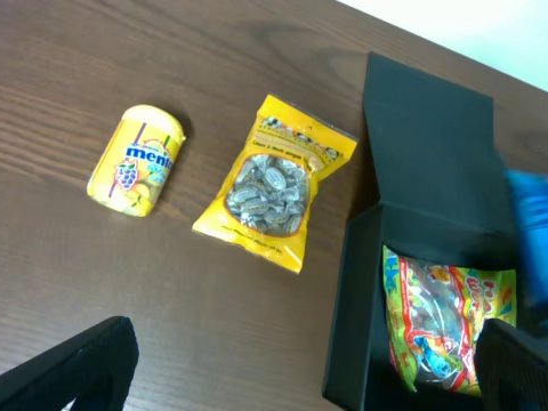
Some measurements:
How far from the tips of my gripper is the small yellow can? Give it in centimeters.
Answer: About 26.5 cm
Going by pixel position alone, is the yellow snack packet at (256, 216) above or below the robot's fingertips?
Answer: Above
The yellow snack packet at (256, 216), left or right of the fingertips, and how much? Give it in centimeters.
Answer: Left: 4.6 cm
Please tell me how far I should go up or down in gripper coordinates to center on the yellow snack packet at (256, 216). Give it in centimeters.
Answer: Down: 9.6 cm
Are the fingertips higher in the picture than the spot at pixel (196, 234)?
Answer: No
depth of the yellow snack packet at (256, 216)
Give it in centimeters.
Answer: About 36.2 cm
